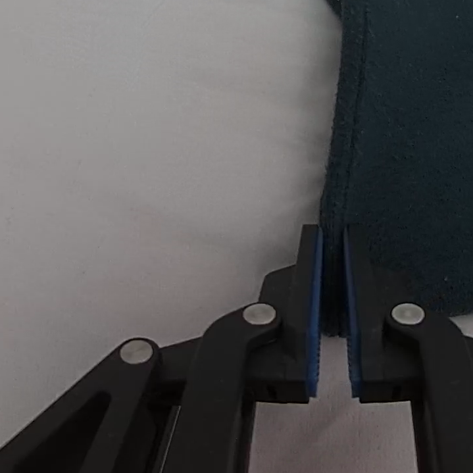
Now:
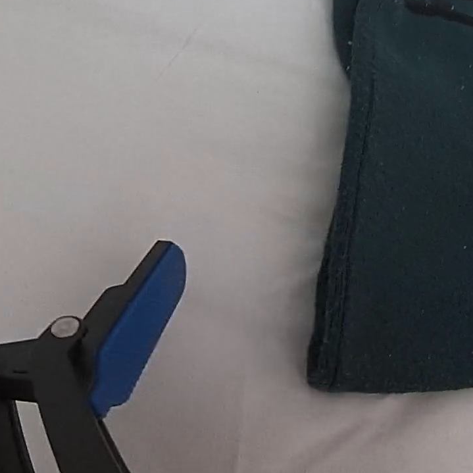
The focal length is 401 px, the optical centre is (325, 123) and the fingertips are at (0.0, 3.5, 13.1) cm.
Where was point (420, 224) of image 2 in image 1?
[424, 147]
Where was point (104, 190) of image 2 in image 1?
[100, 127]
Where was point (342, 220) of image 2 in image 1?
[340, 152]
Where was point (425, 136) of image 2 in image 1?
[421, 62]
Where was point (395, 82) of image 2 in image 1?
[388, 14]
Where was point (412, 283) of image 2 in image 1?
[421, 204]
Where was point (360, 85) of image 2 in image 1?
[353, 17]
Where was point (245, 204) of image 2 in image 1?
[243, 131]
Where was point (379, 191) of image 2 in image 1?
[379, 121]
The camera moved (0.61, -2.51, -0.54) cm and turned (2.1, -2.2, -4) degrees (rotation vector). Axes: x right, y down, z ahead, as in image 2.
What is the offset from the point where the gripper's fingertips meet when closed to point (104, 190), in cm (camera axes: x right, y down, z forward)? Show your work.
Match in image 1: (100, 127)
Lens distortion: too large to triangulate
Depth ≈ 13.6 cm
Right of the camera ≈ -8.5 cm
Down from the camera ≈ 2.6 cm
From the fingertips = (right, down, depth) - fingertips = (-8.5, 2.6, 13.6) - (0.0, 3.5, 13.1) = (-8.5, -0.9, 0.5) cm
Between the fingers? no
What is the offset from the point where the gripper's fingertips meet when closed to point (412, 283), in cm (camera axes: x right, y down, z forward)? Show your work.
Match in image 1: (421, 204)
Lens distortion: too large to triangulate
Depth ≈ 14.2 cm
Right of the camera ≈ 3.3 cm
Down from the camera ≈ 6.1 cm
From the fingertips = (right, down, depth) - fingertips = (3.3, 6.1, 14.2) - (0.0, 3.5, 13.1) = (3.3, 2.6, 1.1) cm
Between the fingers? no
